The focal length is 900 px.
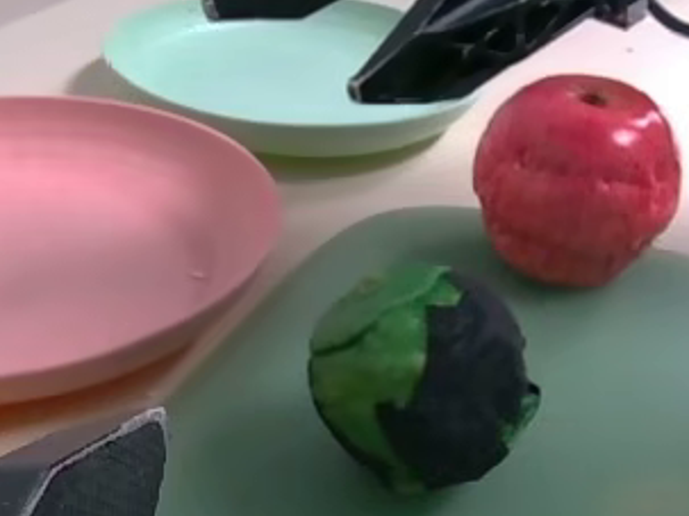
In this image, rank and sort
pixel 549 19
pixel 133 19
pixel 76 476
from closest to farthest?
pixel 76 476, pixel 549 19, pixel 133 19

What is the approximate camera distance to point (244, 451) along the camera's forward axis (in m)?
0.26

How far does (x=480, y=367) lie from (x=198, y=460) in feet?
0.28

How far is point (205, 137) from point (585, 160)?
0.16 metres

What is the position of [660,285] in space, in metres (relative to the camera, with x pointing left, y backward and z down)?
(-0.124, -0.344, 0.010)

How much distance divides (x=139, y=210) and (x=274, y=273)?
6.4 centimetres

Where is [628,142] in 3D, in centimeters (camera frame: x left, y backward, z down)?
(-9.6, -30.3, -3.9)

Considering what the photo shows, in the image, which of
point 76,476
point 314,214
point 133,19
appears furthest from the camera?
point 133,19

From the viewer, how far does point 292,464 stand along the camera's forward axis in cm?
25.1

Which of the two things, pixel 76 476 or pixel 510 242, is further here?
pixel 510 242

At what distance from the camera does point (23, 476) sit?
7.5 centimetres

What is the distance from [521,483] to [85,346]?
14.1cm

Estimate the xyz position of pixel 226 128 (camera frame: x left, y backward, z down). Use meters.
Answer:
(0.050, -0.401, -0.055)

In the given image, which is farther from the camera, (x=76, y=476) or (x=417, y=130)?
(x=417, y=130)

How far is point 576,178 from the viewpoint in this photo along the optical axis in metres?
0.30

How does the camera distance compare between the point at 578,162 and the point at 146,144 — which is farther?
the point at 146,144

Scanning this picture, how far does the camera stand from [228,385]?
0.919 feet

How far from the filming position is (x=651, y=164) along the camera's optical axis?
30.5cm

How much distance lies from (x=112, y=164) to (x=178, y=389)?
144 mm

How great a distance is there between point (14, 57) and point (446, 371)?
1.258 ft

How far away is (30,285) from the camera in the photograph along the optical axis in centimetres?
31.5

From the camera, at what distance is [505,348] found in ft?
0.75

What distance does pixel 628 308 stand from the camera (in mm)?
328
